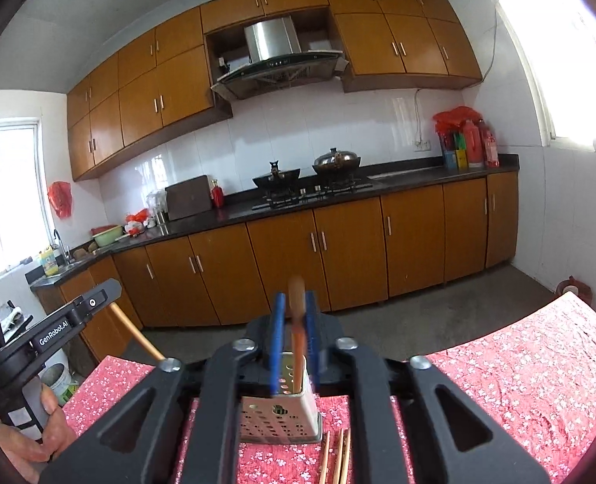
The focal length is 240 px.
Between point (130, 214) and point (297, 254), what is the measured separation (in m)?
1.782

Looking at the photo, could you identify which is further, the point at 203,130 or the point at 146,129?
the point at 203,130

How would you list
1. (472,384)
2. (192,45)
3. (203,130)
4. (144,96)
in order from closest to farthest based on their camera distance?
(472,384) → (192,45) → (144,96) → (203,130)

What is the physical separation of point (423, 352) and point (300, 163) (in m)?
1.533

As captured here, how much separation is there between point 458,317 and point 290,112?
184.8 centimetres

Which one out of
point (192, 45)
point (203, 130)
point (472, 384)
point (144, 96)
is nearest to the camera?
point (472, 384)

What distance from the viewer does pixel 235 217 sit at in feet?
4.429

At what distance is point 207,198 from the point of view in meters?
1.824

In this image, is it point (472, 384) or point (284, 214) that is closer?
point (472, 384)

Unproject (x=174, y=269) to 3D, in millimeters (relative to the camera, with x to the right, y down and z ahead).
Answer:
(-827, 187, 1450)

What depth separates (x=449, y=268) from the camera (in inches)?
54.71

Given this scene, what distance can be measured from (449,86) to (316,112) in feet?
3.992

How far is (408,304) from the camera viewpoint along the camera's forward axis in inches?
56.42

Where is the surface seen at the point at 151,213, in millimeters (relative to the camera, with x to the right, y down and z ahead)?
(-1315, -254, 1856)

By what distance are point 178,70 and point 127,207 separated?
1421 mm

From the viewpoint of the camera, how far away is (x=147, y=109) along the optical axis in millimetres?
1311

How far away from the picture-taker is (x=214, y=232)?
1358 millimetres

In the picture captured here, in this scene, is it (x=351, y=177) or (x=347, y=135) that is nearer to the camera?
(x=351, y=177)

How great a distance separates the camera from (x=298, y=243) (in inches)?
53.72

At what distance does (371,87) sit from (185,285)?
6.527ft

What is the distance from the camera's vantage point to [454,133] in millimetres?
1483

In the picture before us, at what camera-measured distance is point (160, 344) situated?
1491 millimetres

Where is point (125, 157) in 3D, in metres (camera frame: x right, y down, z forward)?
(-1.540, -0.751, 1.636)
